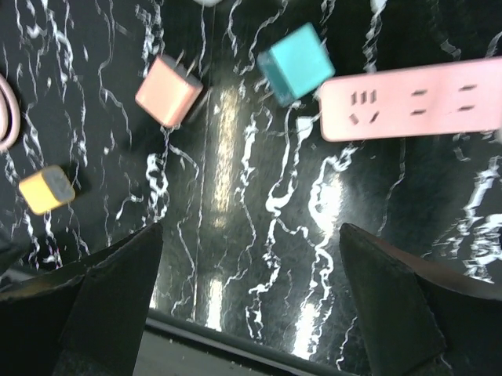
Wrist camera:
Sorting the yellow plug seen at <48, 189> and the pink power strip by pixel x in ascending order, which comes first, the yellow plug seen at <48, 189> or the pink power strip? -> The yellow plug
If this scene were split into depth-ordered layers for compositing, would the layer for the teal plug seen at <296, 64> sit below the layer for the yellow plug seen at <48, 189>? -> No
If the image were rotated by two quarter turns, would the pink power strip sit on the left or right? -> Left
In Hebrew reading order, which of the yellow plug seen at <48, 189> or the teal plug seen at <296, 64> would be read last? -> The yellow plug
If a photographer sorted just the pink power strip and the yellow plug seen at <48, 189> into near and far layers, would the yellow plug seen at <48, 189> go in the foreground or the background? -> The background
